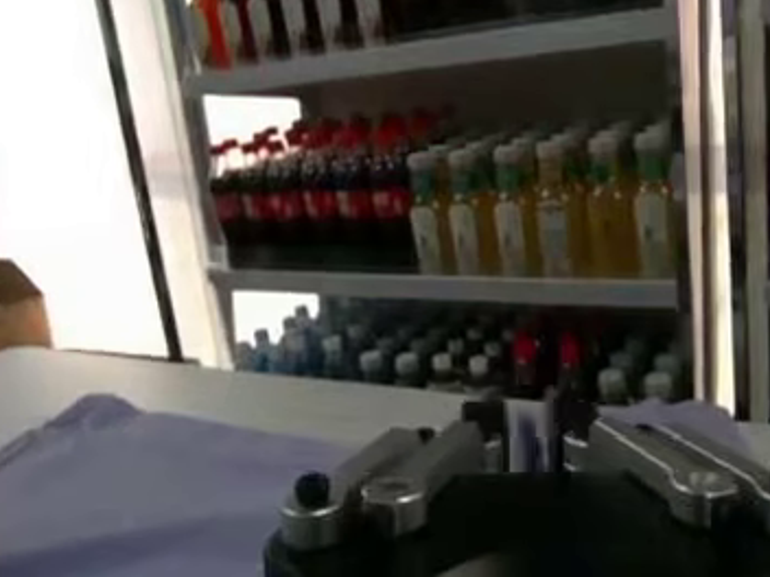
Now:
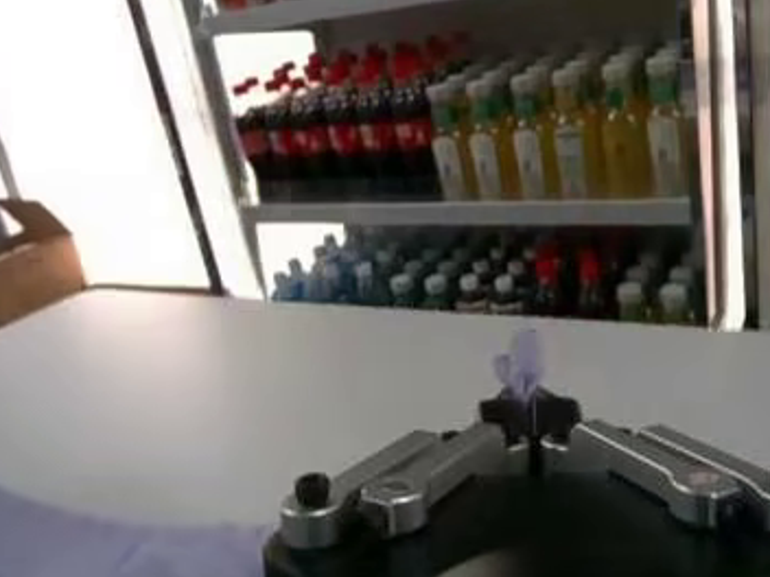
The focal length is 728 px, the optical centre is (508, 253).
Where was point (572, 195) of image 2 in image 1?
[554, 273]
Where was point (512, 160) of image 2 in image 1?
[493, 234]
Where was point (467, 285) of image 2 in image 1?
[439, 364]
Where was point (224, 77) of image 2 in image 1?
[209, 136]
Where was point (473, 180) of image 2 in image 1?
[451, 253]
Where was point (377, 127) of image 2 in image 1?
[354, 194]
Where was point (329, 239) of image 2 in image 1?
[300, 310]
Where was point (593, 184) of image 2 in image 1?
[577, 262]
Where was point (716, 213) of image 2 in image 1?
[705, 298]
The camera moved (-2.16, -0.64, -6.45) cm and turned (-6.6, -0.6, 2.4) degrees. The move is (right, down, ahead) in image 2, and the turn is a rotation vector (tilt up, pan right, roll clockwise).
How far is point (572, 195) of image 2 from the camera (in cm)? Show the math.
Match in image 1: (554, 273)
Lens distortion: small
With the camera's turn undone = (554, 273) rotated by (6.6, 0.6, -2.4) degrees = (561, 187)
Shift in x = 561 − 572 = -11 px
Pixels from centre = 561 − 508 = 53 px
Depth = (focal length × move right − pixels from centre × move ahead) ÷ shift = (728 × (-2.16) − 53 × (-6.45)) ÷ (-11) = (-1572.48 − (-341.85)) ÷ (-11) = -1230.63 ÷ (-11) = 111.9 cm
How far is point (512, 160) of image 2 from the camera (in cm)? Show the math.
Match in image 1: (493, 234)
Lens distortion: small
With the camera's turn undone = (493, 234) rotated by (6.6, 0.6, -2.4) degrees = (498, 150)
Shift in x = 498 − 512 = -14 px
Pixels from centre = 498 − 508 = -10 px
Depth = (focal length × move right − pixels from centre × move ahead) ÷ shift = (728 × (-2.16) − (-10) × (-6.45)) ÷ (-14) = (-1572.48 − 64.5) ÷ (-14) = -1636.98 ÷ (-14) = 116.9 cm
